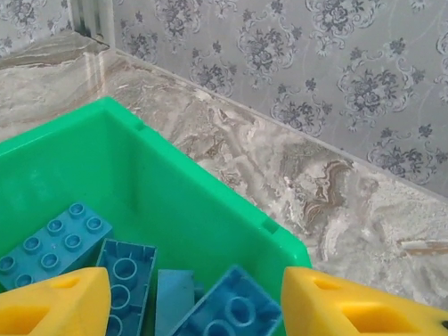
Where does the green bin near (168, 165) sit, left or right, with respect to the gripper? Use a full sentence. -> Measured against the claw, the green bin near (168, 165) lies left.
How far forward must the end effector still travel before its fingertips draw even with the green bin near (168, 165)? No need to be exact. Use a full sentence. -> The axial distance from the jaws to the green bin near (168, 165) is 9 centimetres.
